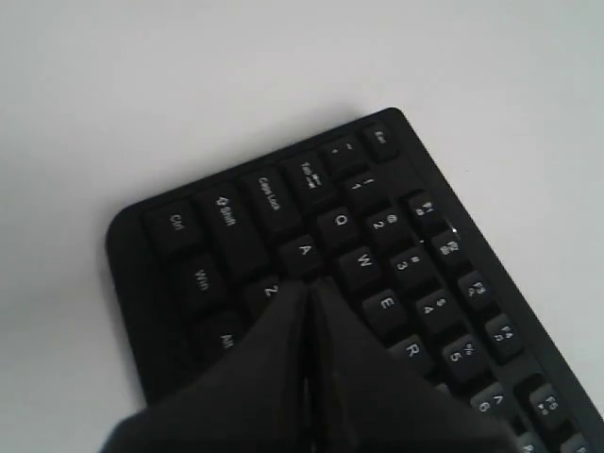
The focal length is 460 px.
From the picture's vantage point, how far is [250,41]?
24.2cm

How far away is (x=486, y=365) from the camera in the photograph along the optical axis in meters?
0.17

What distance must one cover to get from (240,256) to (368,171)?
6.6cm

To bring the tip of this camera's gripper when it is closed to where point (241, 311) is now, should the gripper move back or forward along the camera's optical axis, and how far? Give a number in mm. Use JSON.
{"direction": "forward", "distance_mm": 49}

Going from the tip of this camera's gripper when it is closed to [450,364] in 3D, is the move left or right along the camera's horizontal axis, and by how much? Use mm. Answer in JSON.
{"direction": "right", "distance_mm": 53}

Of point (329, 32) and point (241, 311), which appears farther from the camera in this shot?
point (329, 32)

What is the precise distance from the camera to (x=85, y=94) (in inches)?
8.30

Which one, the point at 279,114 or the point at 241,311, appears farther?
the point at 279,114

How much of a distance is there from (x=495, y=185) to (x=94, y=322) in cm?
19.3

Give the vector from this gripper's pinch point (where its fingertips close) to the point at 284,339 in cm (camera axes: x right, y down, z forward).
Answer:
(-0.5, -1.0, -3.5)

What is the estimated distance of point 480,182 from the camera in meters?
0.23

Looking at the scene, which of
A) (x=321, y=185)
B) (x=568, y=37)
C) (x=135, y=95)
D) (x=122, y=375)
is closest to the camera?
(x=122, y=375)

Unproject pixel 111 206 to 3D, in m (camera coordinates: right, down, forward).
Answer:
(-0.078, -0.001, 0.192)

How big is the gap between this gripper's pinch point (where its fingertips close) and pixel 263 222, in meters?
0.07

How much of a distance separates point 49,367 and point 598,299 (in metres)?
0.23

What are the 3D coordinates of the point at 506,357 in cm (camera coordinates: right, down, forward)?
(7.7, 5.6, 17.6)

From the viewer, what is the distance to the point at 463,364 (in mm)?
172

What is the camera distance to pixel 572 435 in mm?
167

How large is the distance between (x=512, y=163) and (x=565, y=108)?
5.8 centimetres

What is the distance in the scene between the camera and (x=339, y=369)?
0.07 meters

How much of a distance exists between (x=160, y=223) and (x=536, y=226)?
0.18 metres

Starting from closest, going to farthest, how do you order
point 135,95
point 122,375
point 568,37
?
point 122,375 < point 135,95 < point 568,37

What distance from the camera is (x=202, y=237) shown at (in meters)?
0.18

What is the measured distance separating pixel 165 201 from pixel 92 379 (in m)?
0.07

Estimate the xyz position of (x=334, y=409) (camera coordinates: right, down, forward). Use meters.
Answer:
(0.004, 0.026, 0.062)

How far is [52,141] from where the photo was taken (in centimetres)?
19.9

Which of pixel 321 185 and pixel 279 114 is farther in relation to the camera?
pixel 279 114
